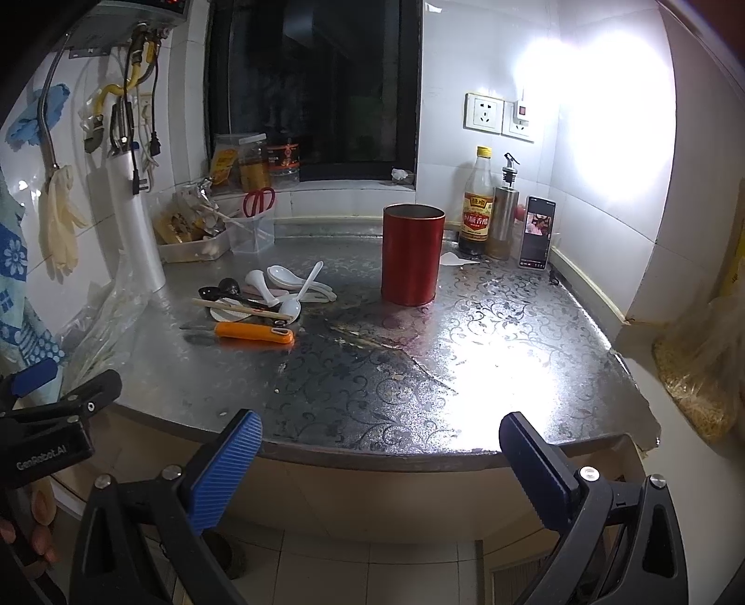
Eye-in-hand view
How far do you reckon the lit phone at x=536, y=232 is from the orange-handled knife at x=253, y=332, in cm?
58.9 cm.
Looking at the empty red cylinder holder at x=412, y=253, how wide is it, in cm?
9.0 cm.
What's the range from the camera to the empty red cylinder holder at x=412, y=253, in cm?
39.6 cm.
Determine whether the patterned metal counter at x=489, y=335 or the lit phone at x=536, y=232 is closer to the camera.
The patterned metal counter.
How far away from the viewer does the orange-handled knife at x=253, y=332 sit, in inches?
14.5 in.
